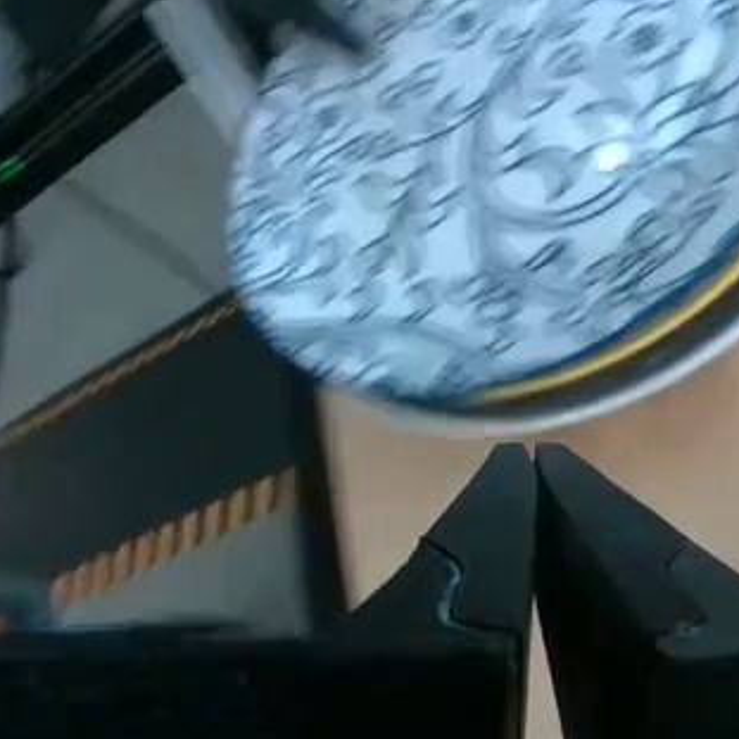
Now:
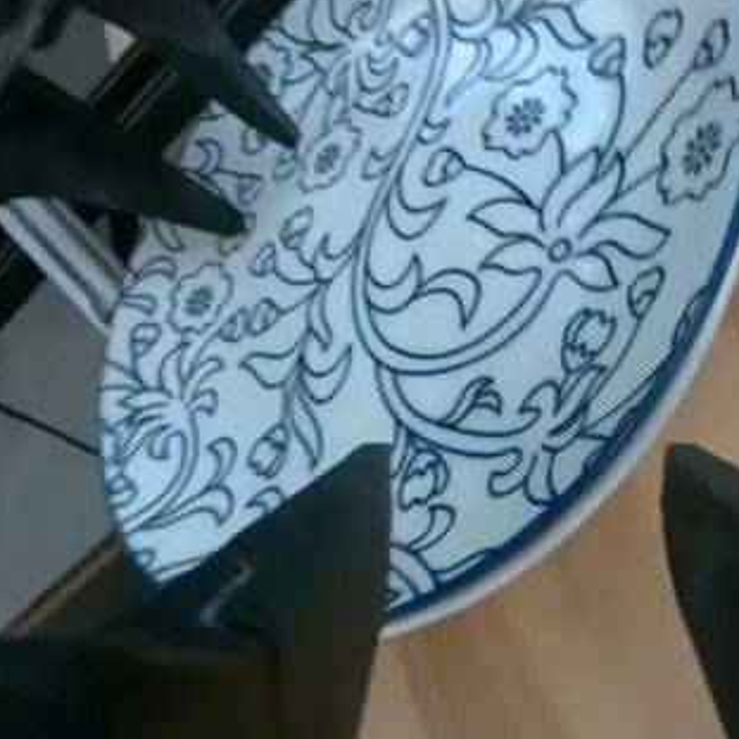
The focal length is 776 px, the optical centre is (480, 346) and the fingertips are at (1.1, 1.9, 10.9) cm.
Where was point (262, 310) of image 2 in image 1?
[384, 140]
